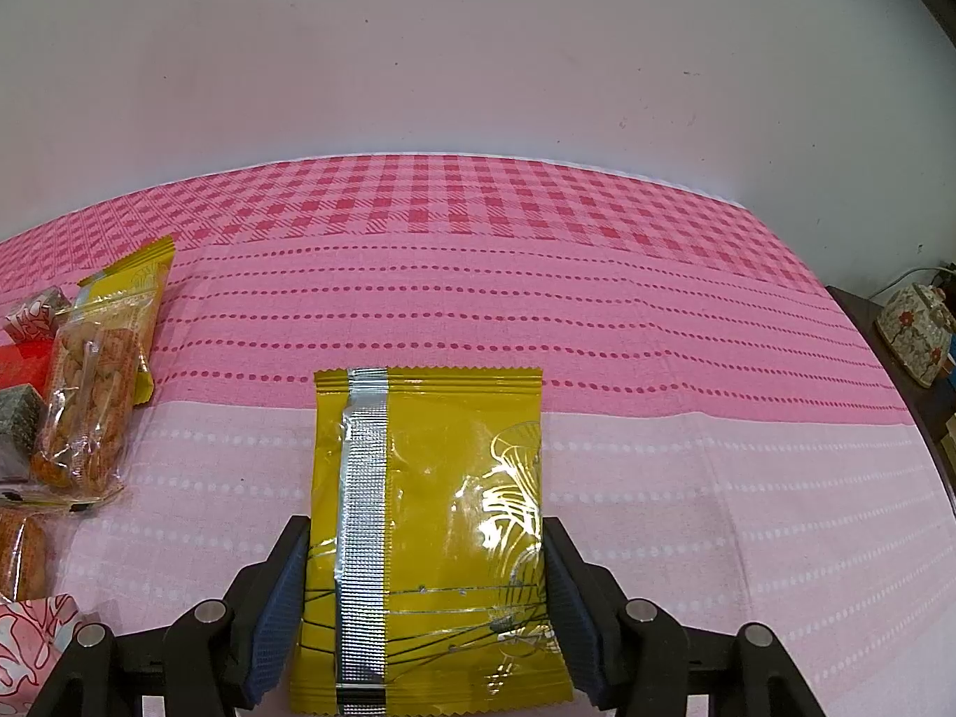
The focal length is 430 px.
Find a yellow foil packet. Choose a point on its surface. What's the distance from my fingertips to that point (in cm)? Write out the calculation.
Where the fingertips would meet: at (425, 534), depth ≈ 12.9 cm
Yellow foil packet: at (423, 575), depth ≈ 9.8 cm
Ahead = object depth - fingertip depth = 9.8 - 12.9 = -3.1 cm
Right of the fingertips ≈ -0.1 cm
Down from the fingertips ≈ 0.2 cm
Distance = sqrt(ahead^2 + right^2 + down^2) = sqrt((-3.1)^2 + (-0.1)^2 + 0.2^2) = 3.1 cm
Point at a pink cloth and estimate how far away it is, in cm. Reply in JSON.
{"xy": [734, 454], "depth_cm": 14.0}
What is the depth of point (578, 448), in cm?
14.4
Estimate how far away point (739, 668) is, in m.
0.05
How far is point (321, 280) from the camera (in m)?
0.21
